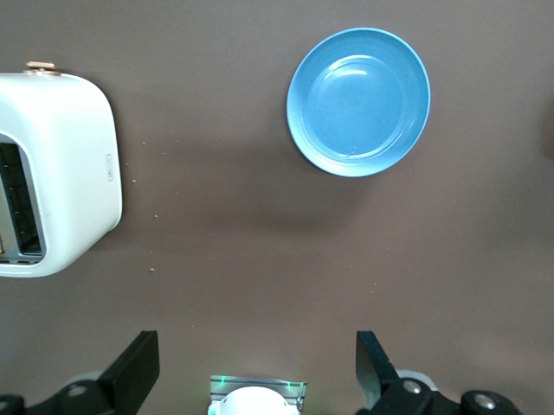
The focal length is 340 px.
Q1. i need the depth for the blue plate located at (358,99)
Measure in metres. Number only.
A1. 0.478

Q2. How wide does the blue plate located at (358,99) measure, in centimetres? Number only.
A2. 19.6

